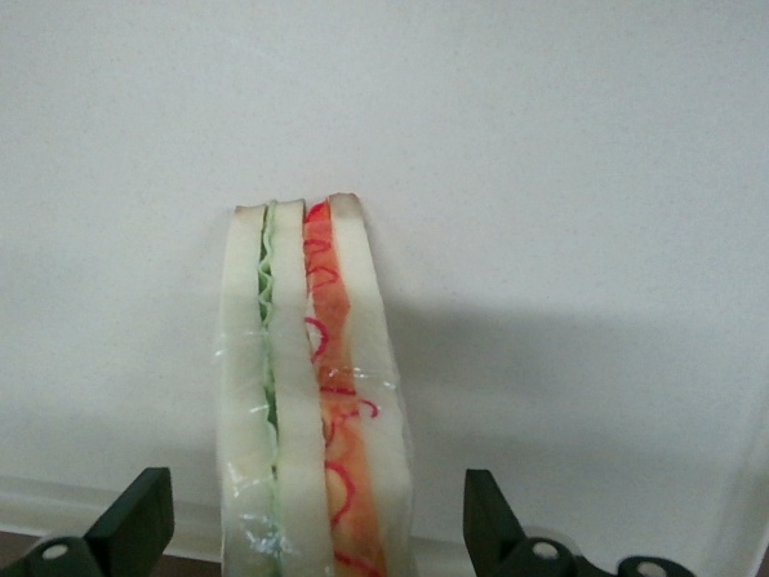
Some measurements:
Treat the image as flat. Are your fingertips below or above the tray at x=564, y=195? below
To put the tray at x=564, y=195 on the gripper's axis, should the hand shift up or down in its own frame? up
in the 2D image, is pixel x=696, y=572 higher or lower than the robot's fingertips lower
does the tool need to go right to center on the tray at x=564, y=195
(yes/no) yes
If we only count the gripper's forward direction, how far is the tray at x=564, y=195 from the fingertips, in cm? 3.8
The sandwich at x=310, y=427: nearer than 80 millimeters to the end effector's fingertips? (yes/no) yes
